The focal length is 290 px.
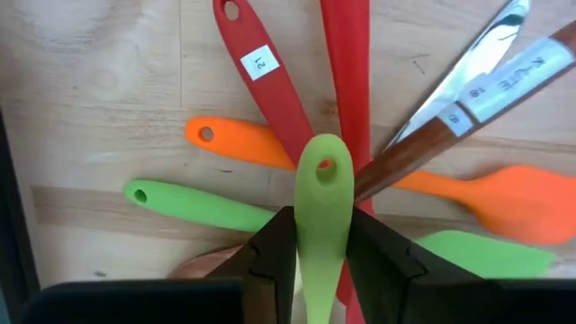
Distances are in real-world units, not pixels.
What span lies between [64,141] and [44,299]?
0.471 feet

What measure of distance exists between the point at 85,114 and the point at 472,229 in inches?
8.38

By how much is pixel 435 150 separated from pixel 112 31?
0.484 feet

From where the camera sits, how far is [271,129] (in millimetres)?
139

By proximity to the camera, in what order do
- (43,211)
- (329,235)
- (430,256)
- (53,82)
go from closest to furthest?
(430,256), (329,235), (53,82), (43,211)

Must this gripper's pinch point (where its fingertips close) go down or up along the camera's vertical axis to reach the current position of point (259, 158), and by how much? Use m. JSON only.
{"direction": "up", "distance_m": 0.022}

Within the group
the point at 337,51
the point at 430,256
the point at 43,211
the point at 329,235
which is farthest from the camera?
the point at 43,211

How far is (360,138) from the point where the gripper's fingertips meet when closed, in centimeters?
4.0

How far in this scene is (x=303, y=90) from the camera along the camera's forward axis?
139mm

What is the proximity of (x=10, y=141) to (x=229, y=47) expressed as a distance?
0.125 meters

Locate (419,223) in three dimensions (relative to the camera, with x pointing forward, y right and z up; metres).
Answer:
(0.161, 0.072, -0.033)

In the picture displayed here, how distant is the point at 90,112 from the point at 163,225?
69 millimetres

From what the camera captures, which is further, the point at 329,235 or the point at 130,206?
the point at 130,206

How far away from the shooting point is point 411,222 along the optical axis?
0.161 meters

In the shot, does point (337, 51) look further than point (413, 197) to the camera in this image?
No

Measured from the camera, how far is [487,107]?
98mm

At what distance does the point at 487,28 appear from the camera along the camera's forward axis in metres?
0.129

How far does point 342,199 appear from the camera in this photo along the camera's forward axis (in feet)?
0.288

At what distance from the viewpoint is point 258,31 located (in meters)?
0.117

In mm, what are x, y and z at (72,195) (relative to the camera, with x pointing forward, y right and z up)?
(157, -119, -17)

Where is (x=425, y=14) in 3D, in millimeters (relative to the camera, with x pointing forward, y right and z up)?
(128, 60, 67)

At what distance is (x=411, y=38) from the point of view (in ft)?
0.430

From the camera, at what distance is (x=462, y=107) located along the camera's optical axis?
0.332 feet

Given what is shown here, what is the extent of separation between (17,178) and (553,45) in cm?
24.0

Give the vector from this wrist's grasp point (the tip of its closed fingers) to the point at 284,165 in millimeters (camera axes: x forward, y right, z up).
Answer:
(31, -13, 19)

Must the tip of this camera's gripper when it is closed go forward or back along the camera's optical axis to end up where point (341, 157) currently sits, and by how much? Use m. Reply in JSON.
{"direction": "back", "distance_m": 0.023}
